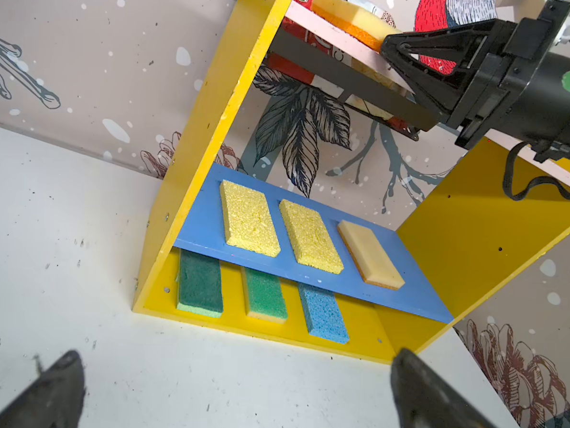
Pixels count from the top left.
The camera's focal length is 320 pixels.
1. Please report the distance between the lens and the light blue sponge at (324, 314). Answer in centimetres.
Around 61.8 cm.
2. the depth at the spot at pixel (139, 67) in centimetres?
Around 56.9 cm.
3. Need to know the nearer one: the spot at pixel (477, 311) or the spot at pixel (457, 234).
The spot at pixel (457, 234).
4. From where the camera stands, is the spot at pixel (114, 427) or the spot at pixel (259, 274) closer?
The spot at pixel (114, 427).
5. Where along the depth axis is the spot at pixel (10, 66), counting from the camera in centimetres?
Around 49.8 cm.
